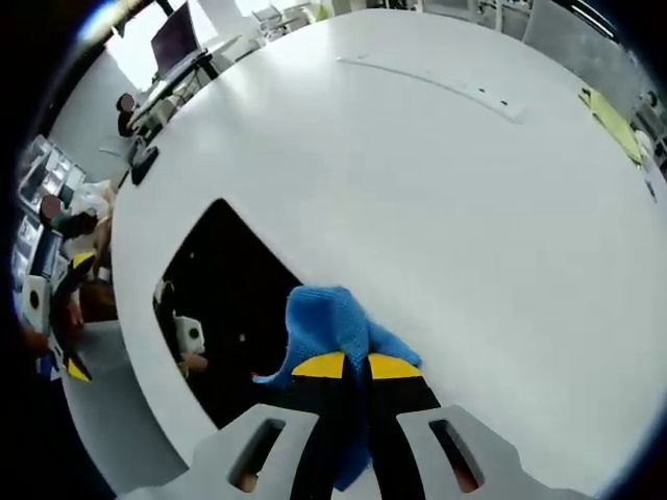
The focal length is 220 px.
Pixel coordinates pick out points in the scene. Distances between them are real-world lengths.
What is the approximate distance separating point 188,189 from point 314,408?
30.0 cm

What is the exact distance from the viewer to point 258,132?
22.6 centimetres

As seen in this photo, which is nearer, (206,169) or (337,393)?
(337,393)

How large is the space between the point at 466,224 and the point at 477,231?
10 millimetres

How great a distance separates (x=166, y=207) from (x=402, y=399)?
1.154 feet

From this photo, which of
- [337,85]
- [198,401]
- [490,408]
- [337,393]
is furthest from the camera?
[337,85]

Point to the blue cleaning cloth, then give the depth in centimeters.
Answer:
(328,324), 11.7 centimeters

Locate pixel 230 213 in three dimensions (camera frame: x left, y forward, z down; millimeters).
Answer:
(111, 186, -39)

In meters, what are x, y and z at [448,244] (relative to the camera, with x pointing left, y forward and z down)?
(-0.071, 0.142, -0.007)

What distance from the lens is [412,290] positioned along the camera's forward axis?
0.139 metres

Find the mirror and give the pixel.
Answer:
(224,302)

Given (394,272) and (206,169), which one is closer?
(394,272)

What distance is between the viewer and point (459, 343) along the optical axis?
122 millimetres

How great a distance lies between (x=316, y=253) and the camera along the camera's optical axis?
16.0cm

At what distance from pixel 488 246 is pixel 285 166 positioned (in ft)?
0.624

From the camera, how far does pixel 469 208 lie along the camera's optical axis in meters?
0.146

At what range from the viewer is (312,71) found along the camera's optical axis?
26.1 cm

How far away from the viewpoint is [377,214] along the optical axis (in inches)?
6.28

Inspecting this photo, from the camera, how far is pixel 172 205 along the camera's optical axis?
0.230m

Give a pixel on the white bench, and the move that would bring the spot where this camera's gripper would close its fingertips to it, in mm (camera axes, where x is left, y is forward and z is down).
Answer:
(438, 178), offset (-62, 31, -116)
